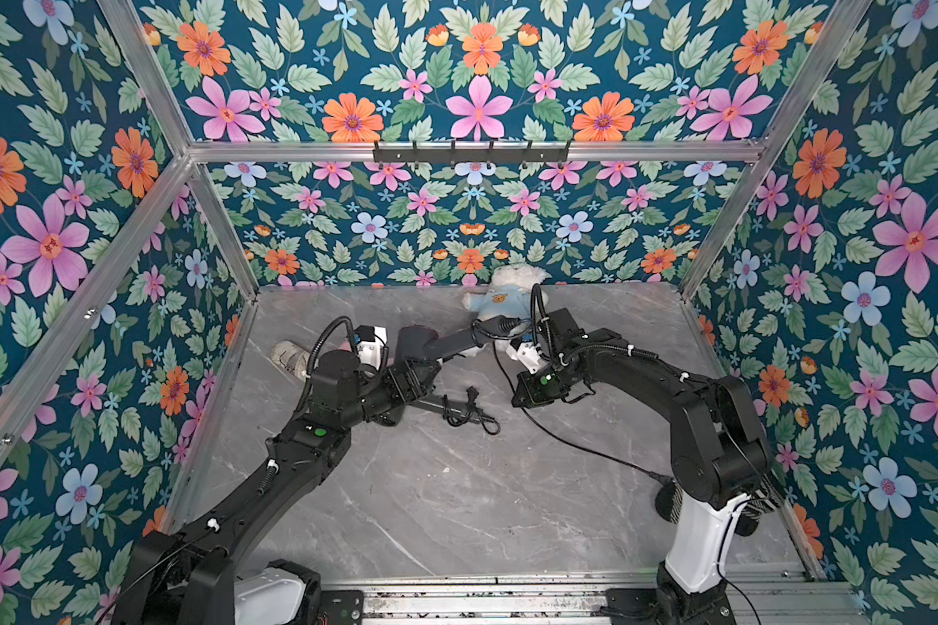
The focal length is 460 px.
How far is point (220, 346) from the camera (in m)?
1.141
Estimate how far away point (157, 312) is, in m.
0.895
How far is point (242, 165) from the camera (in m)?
0.990
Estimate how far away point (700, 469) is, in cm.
51.4
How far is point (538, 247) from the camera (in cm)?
116.3
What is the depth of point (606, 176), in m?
1.018
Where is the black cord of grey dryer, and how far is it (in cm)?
(490, 425), 96.1 cm
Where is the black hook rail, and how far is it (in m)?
(452, 156), 0.922 m
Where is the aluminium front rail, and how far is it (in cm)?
(835, 614), 76.5 cm
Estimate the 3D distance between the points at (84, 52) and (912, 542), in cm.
145.9
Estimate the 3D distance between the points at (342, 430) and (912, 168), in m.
0.913
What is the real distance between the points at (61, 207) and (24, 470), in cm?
37.5
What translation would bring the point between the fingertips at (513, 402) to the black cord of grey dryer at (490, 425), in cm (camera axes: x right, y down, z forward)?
-4.5, 5.1, 1.8
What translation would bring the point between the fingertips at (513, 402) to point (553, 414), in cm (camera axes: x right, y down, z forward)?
9.5, 3.2, 4.8
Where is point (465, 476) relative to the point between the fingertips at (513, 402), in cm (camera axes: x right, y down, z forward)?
-10.1, 14.1, -3.5
